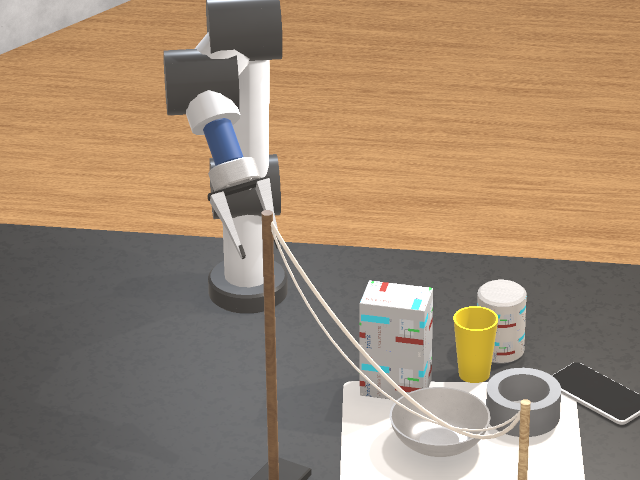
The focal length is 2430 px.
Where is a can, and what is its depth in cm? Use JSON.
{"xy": [508, 317], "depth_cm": 366.7}
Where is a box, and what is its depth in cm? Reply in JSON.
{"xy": [396, 337], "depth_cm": 357.2}
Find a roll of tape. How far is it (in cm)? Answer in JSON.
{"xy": [521, 388], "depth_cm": 361.6}
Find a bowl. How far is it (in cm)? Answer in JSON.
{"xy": [447, 409], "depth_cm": 357.7}
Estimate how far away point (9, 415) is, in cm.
361.2
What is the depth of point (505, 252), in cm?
525.7
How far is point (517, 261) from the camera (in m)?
3.967
